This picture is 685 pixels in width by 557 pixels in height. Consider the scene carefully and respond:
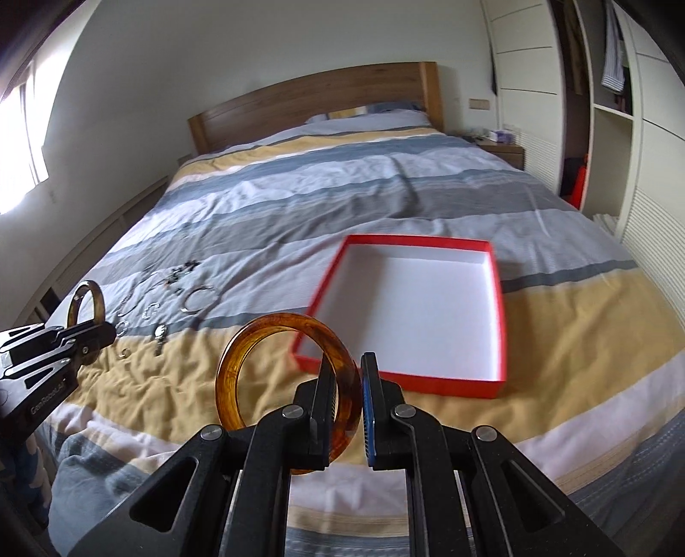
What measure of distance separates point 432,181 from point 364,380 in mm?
623

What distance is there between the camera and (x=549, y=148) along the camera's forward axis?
1.016 m

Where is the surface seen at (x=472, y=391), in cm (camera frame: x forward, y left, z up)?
(20.3, -10.9, -8.7)

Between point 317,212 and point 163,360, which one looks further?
point 317,212

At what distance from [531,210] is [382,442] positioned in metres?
0.541

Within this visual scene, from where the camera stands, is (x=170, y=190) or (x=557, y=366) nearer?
(x=557, y=366)

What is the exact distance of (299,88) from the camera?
4.521 ft

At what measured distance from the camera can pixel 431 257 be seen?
1.172 ft

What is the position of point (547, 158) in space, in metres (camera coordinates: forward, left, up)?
(1.062, -1.160, 0.781)

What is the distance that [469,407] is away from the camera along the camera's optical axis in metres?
0.208

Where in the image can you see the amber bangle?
(257, 339)

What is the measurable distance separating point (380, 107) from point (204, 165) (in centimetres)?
116.9

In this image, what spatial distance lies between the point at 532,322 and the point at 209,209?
3.024ft

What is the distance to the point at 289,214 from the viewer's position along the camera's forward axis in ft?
1.923

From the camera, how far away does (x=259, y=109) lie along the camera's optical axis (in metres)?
1.457

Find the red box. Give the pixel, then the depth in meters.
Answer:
[499,317], 0.250 meters

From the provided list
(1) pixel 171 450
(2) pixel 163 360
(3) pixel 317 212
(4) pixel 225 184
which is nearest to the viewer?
(1) pixel 171 450

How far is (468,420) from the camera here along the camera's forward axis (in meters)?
0.199

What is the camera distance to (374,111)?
140.1 cm
